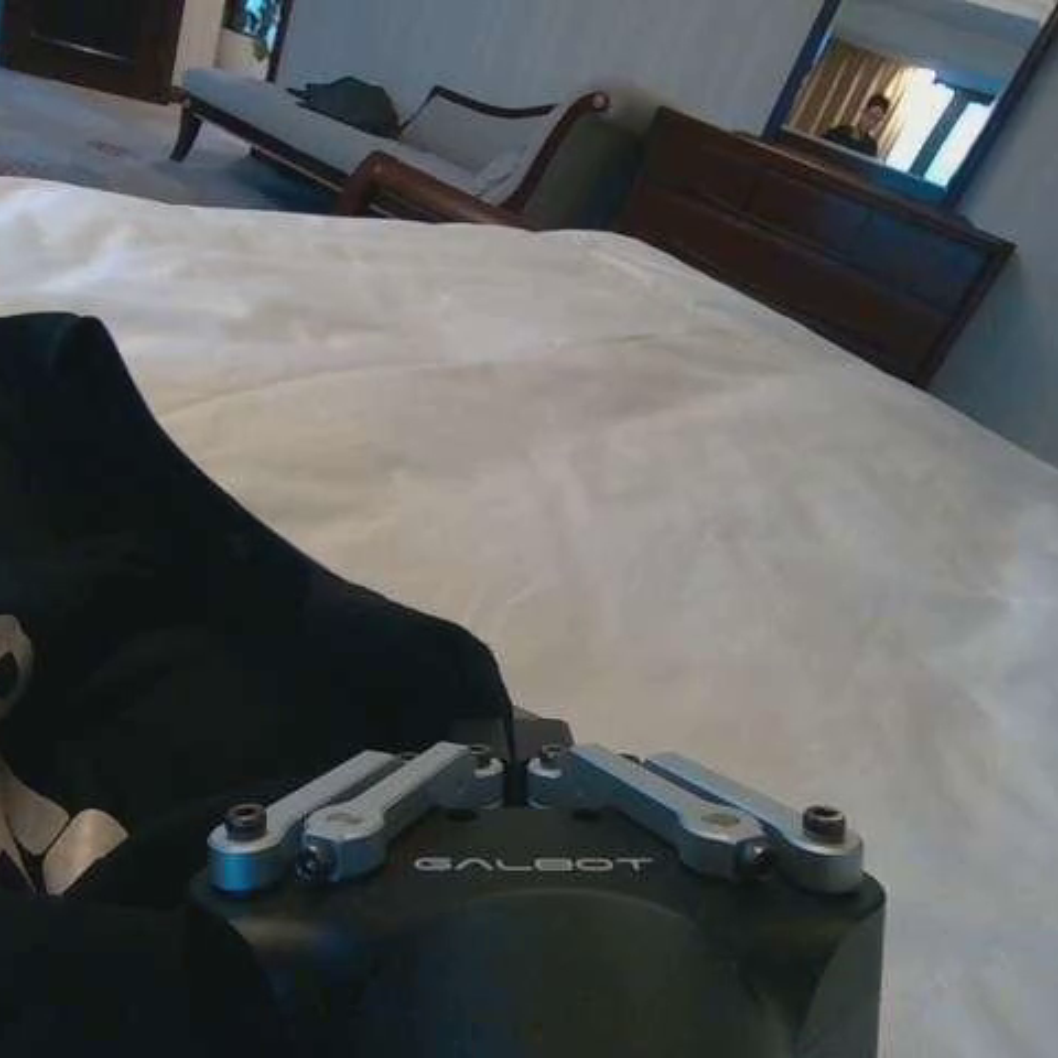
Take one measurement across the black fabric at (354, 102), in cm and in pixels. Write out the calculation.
True span ≈ 38.4 cm
Edge pixels: (309, 84), (397, 119)
Apparent span = √((397 - 309)² + (119 - 84)²) = 95 px
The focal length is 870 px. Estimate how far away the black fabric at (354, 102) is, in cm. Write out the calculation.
Distance from the camera = focal length · true span / apparent span = 870 · 38.4 / 95 = 351.7 cm
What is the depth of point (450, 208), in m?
1.652
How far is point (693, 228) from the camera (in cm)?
279.4
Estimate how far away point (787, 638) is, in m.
0.445
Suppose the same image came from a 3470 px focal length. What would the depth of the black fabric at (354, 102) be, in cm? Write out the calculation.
Distance from the camera = focal length · true span / apparent span = 3470 · 38.4 / 95 = 1402.6 cm
